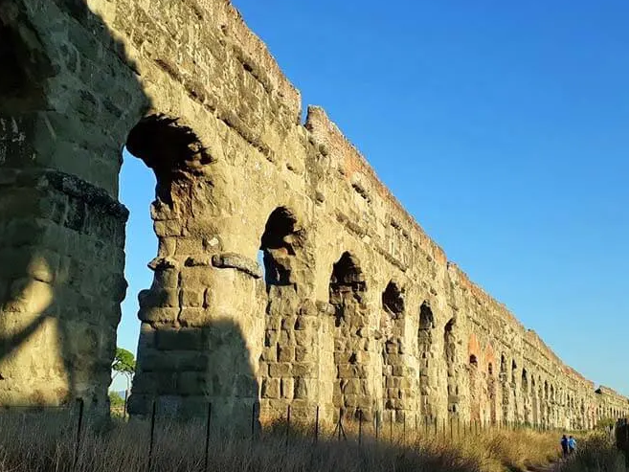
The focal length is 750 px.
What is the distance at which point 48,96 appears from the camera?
20.1 feet

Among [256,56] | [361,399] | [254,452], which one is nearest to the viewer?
[254,452]

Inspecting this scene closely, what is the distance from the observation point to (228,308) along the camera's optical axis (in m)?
8.58

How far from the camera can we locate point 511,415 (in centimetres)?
3037

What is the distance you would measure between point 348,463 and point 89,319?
3390mm

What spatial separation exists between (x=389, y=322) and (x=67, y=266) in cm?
1159

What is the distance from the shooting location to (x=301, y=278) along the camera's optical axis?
37.9 ft

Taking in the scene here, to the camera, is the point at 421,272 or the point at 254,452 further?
the point at 421,272

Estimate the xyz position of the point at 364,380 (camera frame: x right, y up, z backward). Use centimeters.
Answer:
(90, -261, -1349)

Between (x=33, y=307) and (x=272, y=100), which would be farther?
(x=272, y=100)

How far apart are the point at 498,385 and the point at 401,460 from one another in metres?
20.0

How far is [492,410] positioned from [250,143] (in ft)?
68.9

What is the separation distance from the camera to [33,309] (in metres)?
5.76

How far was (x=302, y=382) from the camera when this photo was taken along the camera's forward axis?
11154mm

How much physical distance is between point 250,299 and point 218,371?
1.08 metres

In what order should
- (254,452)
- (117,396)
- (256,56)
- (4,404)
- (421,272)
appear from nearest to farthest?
(4,404) → (254,452) → (256,56) → (421,272) → (117,396)

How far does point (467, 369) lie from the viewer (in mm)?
23487

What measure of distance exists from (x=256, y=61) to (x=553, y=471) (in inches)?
350

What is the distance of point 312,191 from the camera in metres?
11.8

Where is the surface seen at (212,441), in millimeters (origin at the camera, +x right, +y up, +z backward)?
(-933, -1876, -6836)

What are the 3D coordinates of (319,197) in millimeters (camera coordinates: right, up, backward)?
(78, 616, -11990)

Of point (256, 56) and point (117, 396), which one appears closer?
point (256, 56)

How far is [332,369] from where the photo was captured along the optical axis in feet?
40.9
